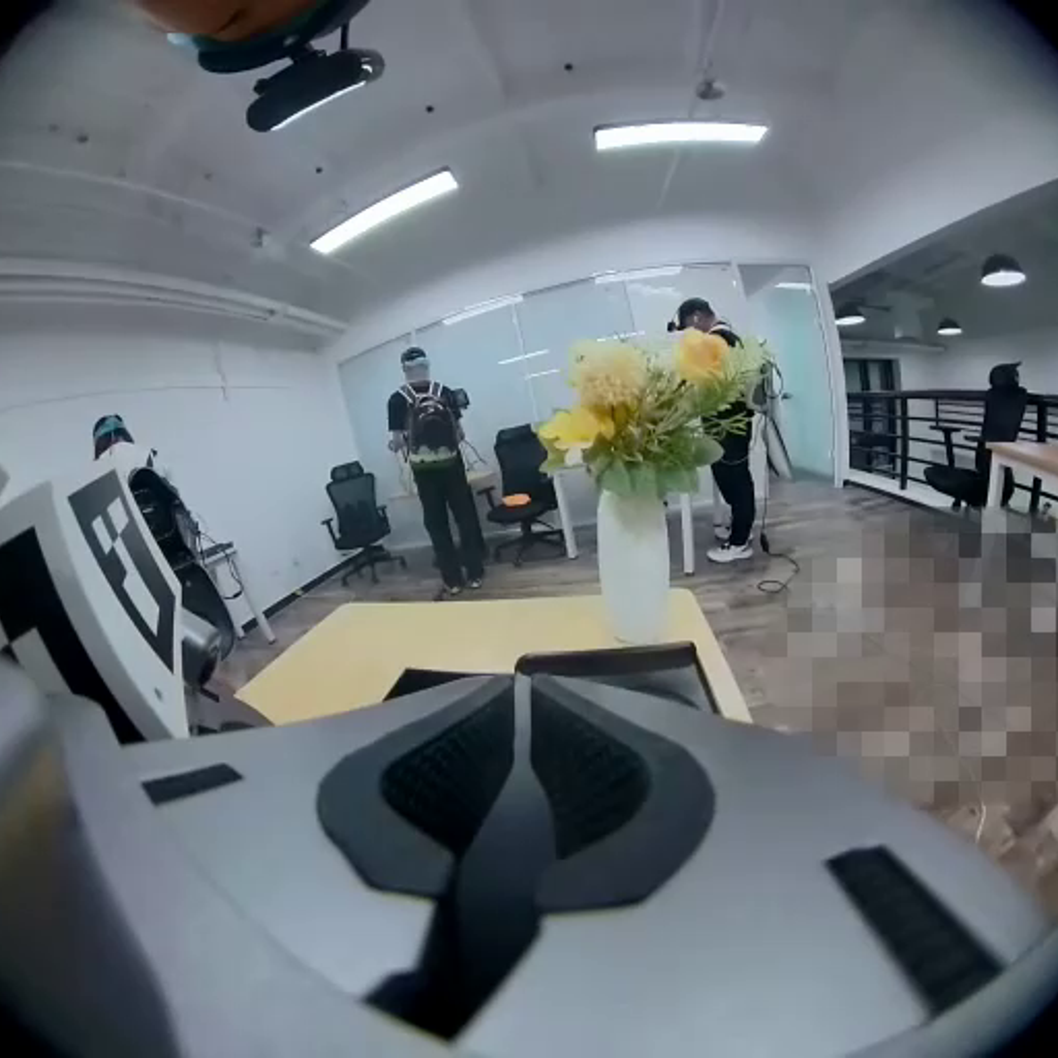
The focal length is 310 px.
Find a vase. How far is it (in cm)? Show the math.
Position in the image: (631, 542)
Endpoints: (600, 567), (668, 567)
Apparent size = 668 - 600 = 68 px
Real size ≈ 6.0 cm
Distance = focal length × real size / apparent size = 310 × 6.0 / 68 = 27.4 cm
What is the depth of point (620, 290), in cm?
237.2
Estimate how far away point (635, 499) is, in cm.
24.0
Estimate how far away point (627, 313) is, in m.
2.423
